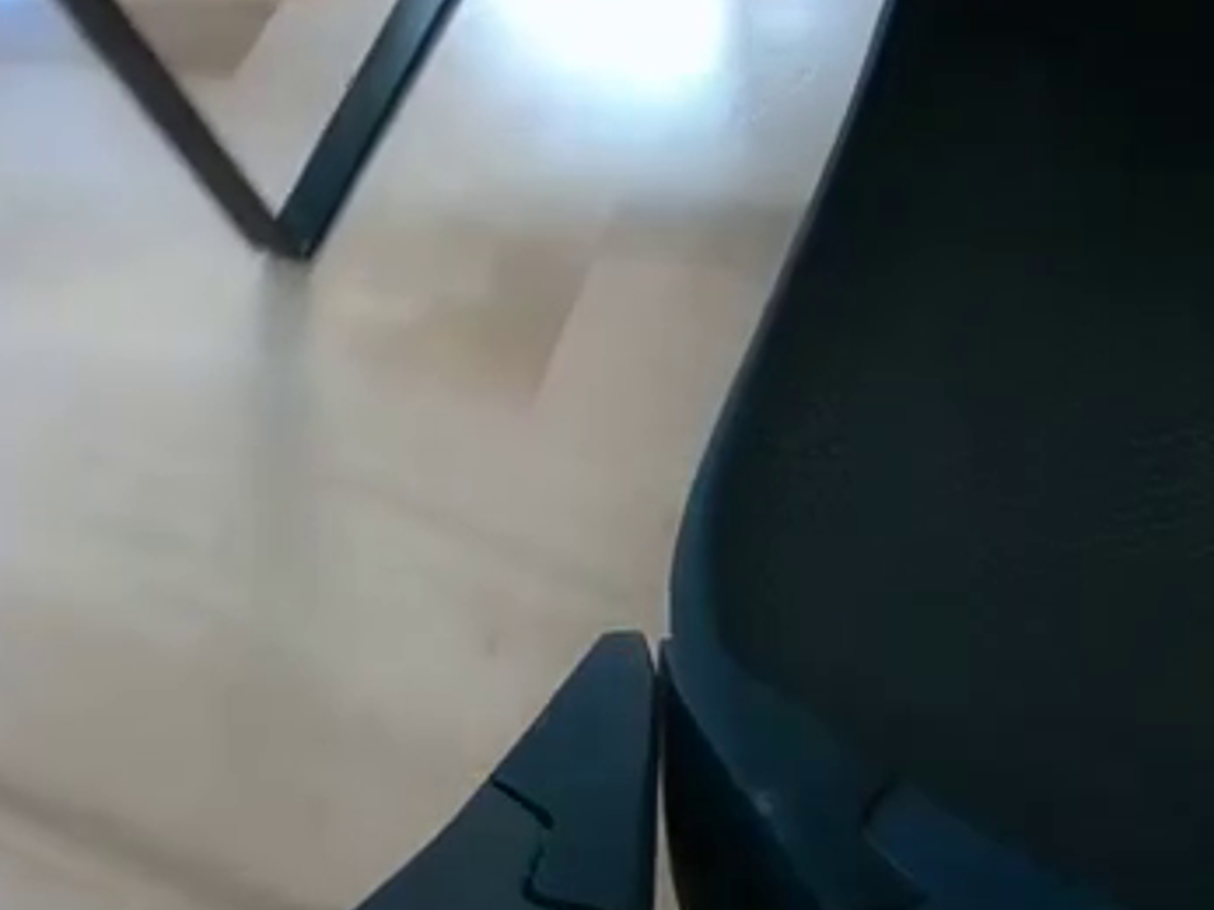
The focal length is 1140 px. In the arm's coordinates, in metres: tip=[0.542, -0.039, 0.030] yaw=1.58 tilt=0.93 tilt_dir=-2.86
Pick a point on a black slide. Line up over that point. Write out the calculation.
Black slide: pixel (1208, 390)
Spot straight below the gripper: (759, 780)
Error right in the image ≈ 0.057 m
Error up in the image ≈ 0.037 m
Image right, in the arm's axes = (cos(yaw), sin(yaw)) = (cos(1.58), sin(1.58)) = (-0.009, 1.000)
Image up, in the arm's axes = (-sin(yaw), cos(yaw)) = (-1.000, -0.009)
Move = error right × image right + error up × image up = 0.057 × (-0.009, 1.000) + 0.037 × (-1.000, -0.009) = (-0.038, 0.057) m
Target = tip + move = (0.542, -0.039) + (-0.038, 0.057) = (0.504, 0.018) m
Distance to move = √((-0.038)² + 0.057²) = 0.069 m
Lined up before moving (within 0.02 m)? 0.069 ≥ 0.02, so no
